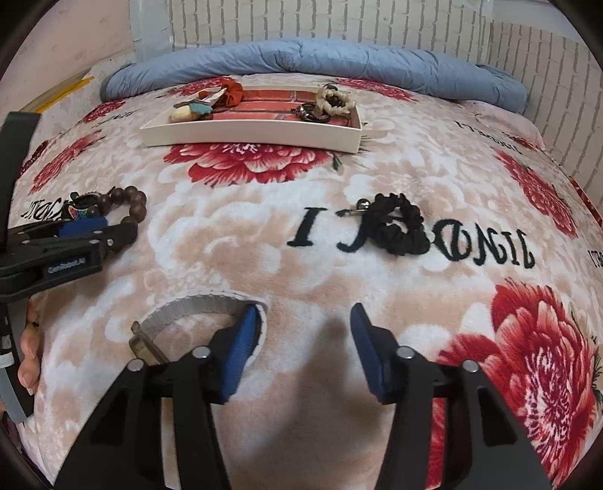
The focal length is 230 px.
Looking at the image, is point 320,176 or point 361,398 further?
point 320,176

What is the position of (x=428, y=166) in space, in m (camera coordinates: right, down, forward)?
(0.167, -0.107, 0.262)

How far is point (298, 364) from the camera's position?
114 mm

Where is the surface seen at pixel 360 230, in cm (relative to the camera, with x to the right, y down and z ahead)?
(4.7, -1.3, 18.3)

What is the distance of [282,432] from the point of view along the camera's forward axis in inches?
3.43

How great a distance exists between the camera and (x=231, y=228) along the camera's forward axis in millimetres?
182

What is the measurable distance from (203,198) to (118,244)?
0.308 ft

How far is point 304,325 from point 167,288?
0.312ft

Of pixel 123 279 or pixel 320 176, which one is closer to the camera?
pixel 123 279

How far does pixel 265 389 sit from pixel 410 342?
87 mm

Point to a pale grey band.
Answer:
(196, 303)

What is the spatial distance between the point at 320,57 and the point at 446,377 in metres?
0.909

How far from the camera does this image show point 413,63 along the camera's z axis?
0.587 meters

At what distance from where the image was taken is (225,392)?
64mm

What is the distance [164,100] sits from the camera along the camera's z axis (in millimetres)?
504

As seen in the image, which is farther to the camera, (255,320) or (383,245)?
(383,245)

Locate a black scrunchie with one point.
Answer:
(403, 226)

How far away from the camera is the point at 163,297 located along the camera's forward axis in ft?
0.436

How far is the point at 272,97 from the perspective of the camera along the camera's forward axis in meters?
0.420
